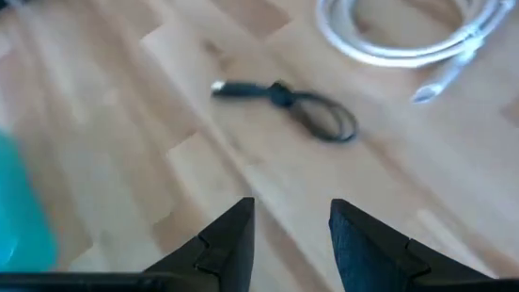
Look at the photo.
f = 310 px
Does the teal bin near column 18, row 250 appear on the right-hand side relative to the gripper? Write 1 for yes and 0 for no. 0
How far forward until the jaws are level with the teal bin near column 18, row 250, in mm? about 83 mm
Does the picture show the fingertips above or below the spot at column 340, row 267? above
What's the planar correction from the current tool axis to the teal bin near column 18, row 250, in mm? left by 188 mm, then down by 74 mm
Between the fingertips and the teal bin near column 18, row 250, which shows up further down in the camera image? the teal bin near column 18, row 250
